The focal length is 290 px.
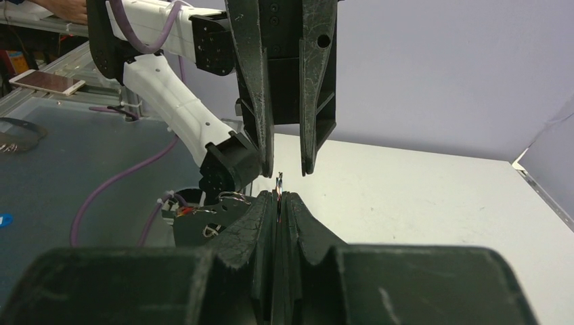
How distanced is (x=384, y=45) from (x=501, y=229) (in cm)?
45.5

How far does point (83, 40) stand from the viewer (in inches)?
39.86

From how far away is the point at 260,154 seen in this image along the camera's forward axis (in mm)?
162

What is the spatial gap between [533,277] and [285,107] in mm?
590

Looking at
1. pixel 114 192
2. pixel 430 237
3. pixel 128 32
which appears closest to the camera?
pixel 128 32

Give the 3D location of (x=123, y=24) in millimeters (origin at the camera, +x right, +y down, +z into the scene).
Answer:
(-218, -186, 392)

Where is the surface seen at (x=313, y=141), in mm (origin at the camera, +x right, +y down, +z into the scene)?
(16, -11, 161)

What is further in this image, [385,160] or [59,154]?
[385,160]

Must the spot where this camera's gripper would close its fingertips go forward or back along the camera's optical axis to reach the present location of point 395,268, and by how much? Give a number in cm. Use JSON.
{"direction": "back", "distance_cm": 11.6}

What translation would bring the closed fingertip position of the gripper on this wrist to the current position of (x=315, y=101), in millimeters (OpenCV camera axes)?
(20, -53, 19)

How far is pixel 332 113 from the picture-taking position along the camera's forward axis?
222mm

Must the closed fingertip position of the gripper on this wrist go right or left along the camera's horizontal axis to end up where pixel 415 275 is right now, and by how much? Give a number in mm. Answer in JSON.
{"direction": "right", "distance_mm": 18}

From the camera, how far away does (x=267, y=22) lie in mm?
195

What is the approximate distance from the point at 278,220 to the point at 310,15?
0.126 m

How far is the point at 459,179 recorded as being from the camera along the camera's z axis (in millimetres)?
718

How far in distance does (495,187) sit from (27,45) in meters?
1.564

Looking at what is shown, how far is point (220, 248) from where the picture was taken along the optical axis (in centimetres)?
7.7

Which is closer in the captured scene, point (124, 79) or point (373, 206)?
point (124, 79)

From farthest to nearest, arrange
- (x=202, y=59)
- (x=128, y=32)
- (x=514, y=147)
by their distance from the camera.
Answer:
(x=514, y=147) → (x=128, y=32) → (x=202, y=59)

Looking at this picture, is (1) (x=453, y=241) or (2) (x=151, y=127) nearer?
(1) (x=453, y=241)

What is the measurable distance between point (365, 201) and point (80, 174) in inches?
21.64

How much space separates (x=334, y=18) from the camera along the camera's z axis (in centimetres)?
18.0

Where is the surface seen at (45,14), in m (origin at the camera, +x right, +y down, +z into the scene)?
(-0.828, -0.509, 1.002)

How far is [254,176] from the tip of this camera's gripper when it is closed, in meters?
0.306

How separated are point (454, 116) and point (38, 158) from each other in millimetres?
922

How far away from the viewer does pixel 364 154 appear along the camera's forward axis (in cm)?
73.5

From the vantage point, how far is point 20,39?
104.0 centimetres
